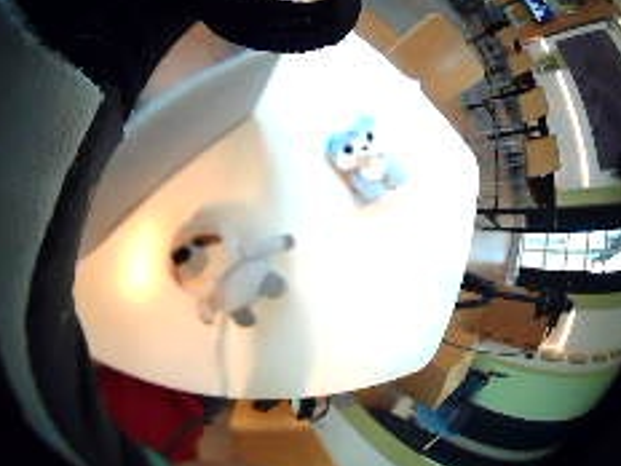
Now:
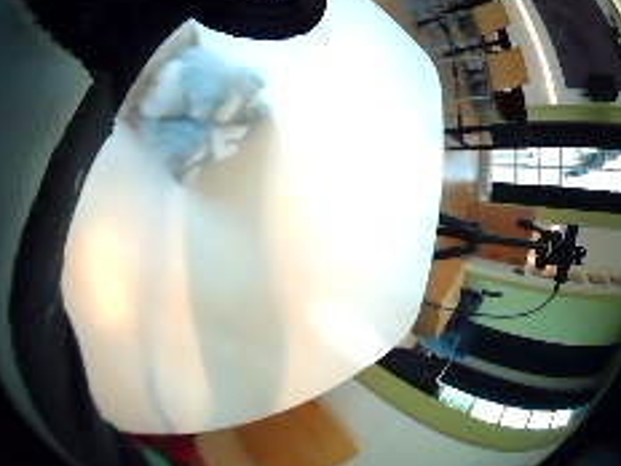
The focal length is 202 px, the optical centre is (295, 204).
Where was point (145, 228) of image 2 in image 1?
[335, 235]
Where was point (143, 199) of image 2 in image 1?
[338, 220]
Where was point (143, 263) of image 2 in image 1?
[328, 252]
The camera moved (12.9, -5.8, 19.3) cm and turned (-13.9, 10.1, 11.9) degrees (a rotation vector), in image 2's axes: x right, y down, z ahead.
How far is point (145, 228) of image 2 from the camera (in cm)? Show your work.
Match in image 1: (335, 235)
Lens distortion: too large to triangulate
Estimated depth ≈ 13.9 cm
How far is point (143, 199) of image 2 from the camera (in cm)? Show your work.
Match in image 1: (338, 220)
Lens distortion: too large to triangulate
Estimated depth ≈ 13.6 cm
